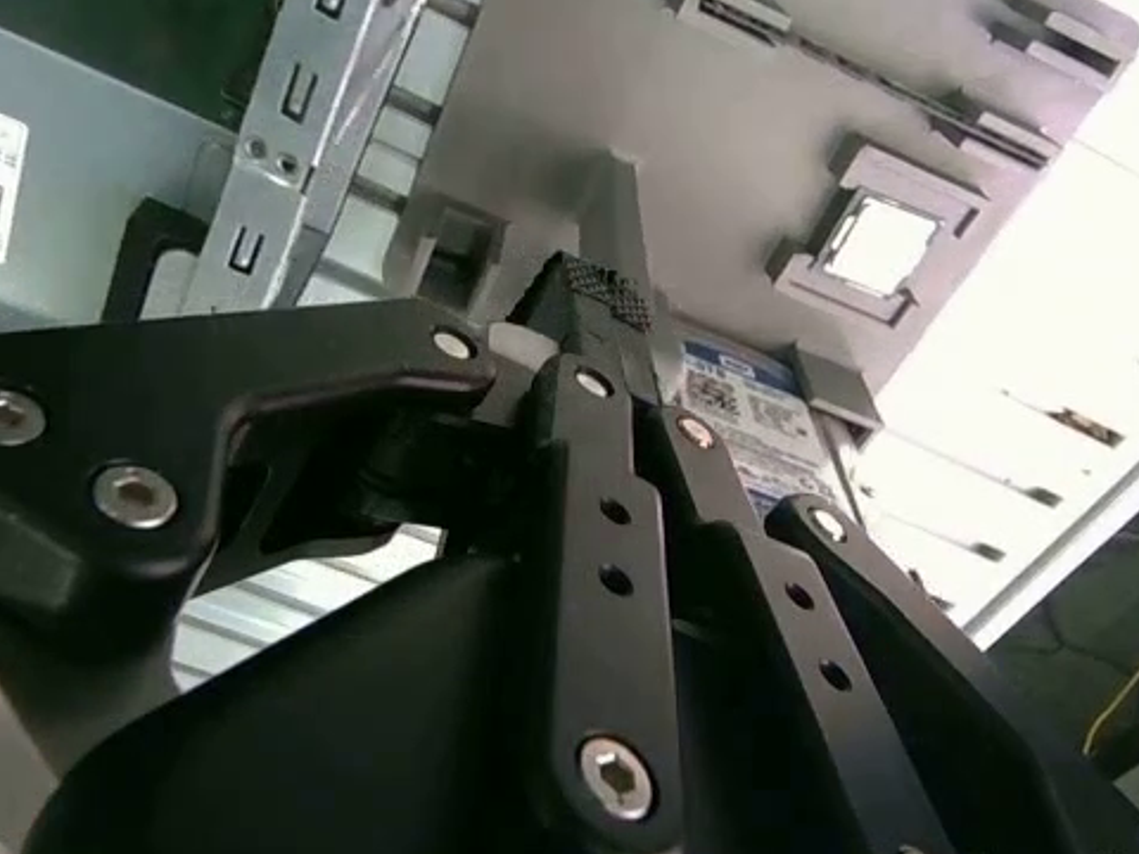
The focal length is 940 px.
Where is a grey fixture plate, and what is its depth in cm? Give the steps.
Position in the image: (580, 65)
Opposite edges: (486, 3), (980, 251)
Span in the image = sqrt((980 - 486)**2 + (251 - 3)**2) = 553 px
Actual span ~ 21.4 cm
Depth = focal length * actual span / span in the image = 940 * 21.4 / 553 = 36.4 cm
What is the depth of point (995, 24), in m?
0.325
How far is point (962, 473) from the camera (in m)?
0.440
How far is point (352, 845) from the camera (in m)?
0.061
